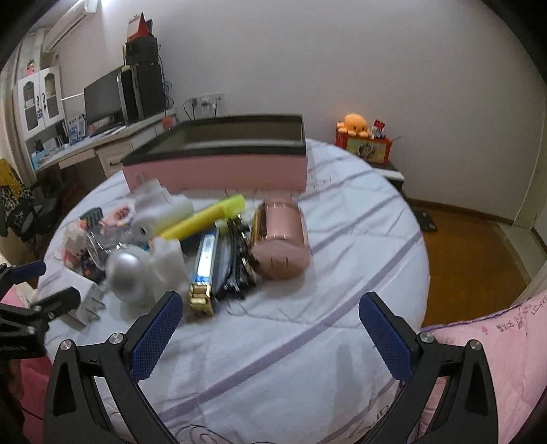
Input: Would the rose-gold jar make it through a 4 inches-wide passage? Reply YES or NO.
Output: YES
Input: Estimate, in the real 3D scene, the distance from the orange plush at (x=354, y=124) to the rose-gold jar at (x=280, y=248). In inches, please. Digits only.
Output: 45.8
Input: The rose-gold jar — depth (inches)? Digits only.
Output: 5.7
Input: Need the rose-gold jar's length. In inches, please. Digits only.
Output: 2.6
